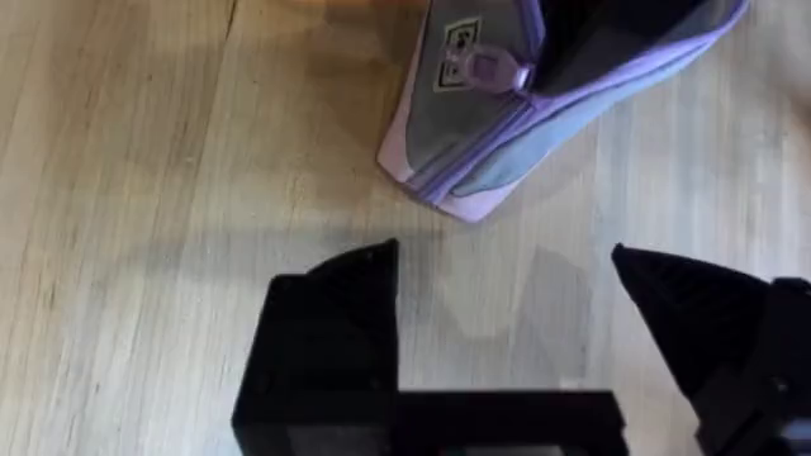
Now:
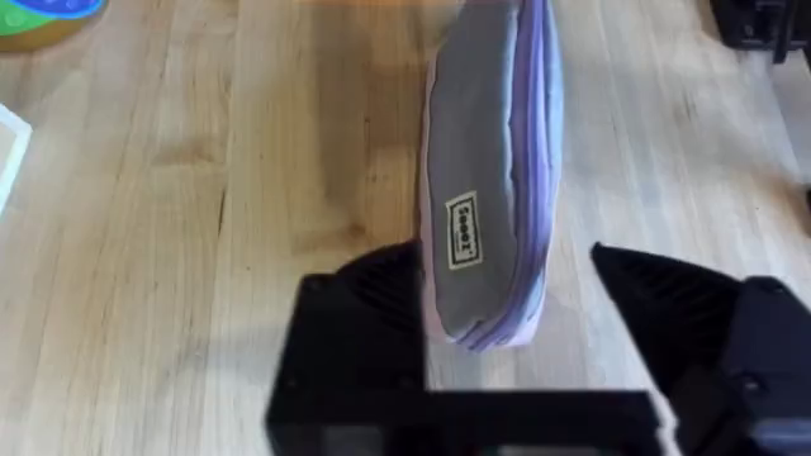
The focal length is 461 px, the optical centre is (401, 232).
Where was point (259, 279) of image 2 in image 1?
[265, 94]
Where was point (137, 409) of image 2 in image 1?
[119, 202]
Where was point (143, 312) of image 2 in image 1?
[134, 102]
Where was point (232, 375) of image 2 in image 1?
[225, 187]
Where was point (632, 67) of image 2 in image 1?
out of view
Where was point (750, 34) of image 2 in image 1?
out of view
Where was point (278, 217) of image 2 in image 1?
[294, 32]
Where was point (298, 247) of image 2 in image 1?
[312, 70]
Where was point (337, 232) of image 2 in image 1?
[357, 63]
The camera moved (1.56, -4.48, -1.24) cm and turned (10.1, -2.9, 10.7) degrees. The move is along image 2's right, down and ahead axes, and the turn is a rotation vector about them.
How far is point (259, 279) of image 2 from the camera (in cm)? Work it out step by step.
Match in image 1: (265, 94)
Lens distortion: small
Corrected for the turn = (265, 94) rotated by (-10.1, 2.9, -10.7) degrees = (279, 204)
Disparity in y = 204 - 279 = -75 px
Pixels from centre = 204 - 232 = -28 px
Depth = (focal length * move down - pixels from centre * move ahead) / disparity = (461 * (-4.48) - (-28) * (-1.24)) / (-75) = (-2065.28 - 34.72) / (-75) = -2100 / (-75) = 28.0 cm
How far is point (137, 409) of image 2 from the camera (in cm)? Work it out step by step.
Match in image 1: (119, 202)
Lens distortion: small
Corrected for the turn = (119, 202) rotated by (-10.1, 2.9, -10.7) degrees = (153, 333)
Disparity in y = 333 - 409 = -76 px
Pixels from centre = 333 - 232 = 101 px
Depth = (focal length * move down - pixels from centre * move ahead) / disparity = (461 * (-4.48) - 101 * (-1.24)) / (-76) = (-2065.28 - (-125.24)) / (-76) = -1940.04 / (-76) = 25.5 cm
